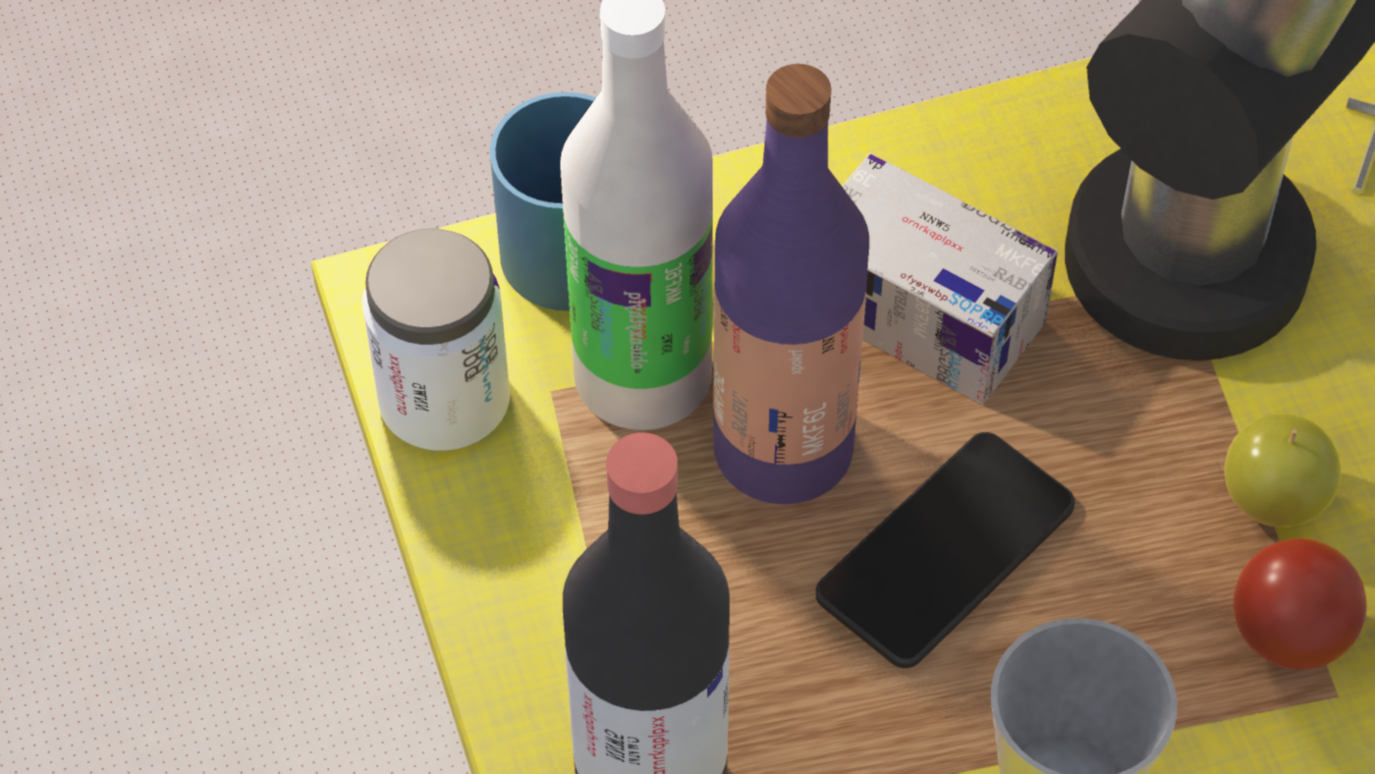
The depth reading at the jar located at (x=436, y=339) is 1.54 metres.
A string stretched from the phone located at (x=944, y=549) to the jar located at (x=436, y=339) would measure 0.29 metres.
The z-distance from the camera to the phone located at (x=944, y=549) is 1.58 metres.
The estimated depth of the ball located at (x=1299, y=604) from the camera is 1.50 metres.
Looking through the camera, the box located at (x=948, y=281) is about 1.60 metres away.
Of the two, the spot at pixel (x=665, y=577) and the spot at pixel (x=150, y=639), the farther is the spot at pixel (x=150, y=639).
